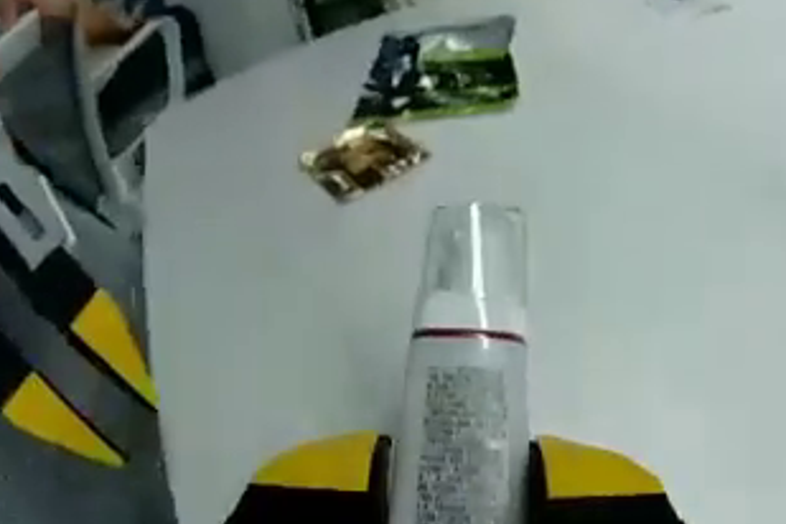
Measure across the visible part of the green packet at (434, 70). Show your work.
True size ~ 11.0 cm
Endpoints: (367, 79), (511, 61)
Size in pixels = sqrt((511 - 367)**2 + (79 - 61)**2) = 145 px
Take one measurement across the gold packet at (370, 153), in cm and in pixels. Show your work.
True size ~ 6.4 cm
Endpoints: (315, 181), (406, 136)
Size in pixels = sqrt((406 - 315)**2 + (181 - 136)**2) = 102 px
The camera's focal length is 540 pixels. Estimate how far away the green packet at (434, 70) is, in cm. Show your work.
Distance = focal length * true size / size in pixels = 540 * 11.0 / 145 = 41.0 cm
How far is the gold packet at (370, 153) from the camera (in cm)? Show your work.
Distance = focal length * true size / size in pixels = 540 * 6.4 / 102 = 33.9 cm
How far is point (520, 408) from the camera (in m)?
0.111
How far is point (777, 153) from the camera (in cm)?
26.7
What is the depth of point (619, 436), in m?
0.169
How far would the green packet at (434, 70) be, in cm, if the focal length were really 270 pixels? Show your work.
Distance = focal length * true size / size in pixels = 270 * 11.0 / 145 = 20.5 cm
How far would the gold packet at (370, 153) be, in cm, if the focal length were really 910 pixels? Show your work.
Distance = focal length * true size / size in pixels = 910 * 6.4 / 102 = 57.1 cm
